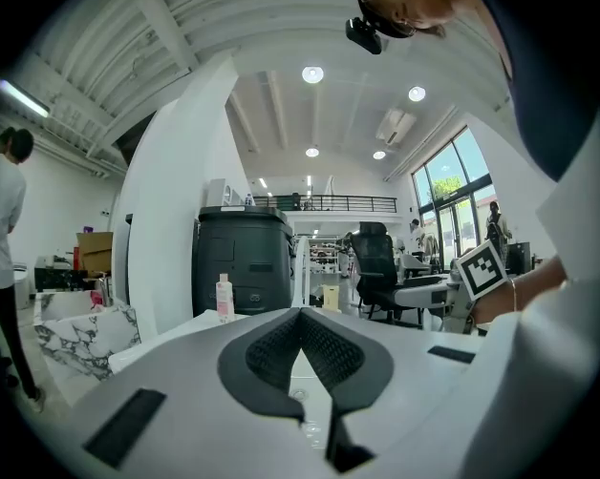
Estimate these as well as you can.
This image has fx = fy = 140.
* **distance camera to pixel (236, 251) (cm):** 71.2
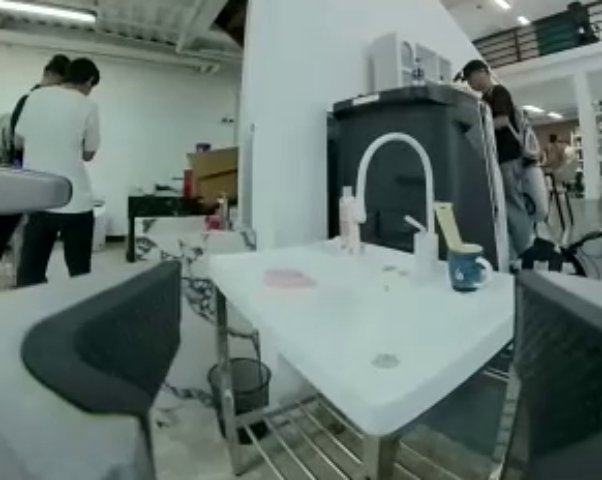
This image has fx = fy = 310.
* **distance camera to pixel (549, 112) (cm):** 450.4
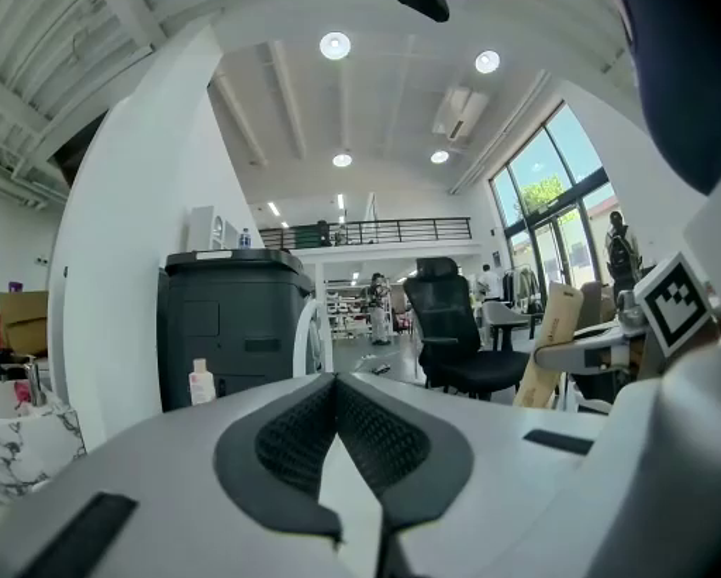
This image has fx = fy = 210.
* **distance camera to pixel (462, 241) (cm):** 603.2
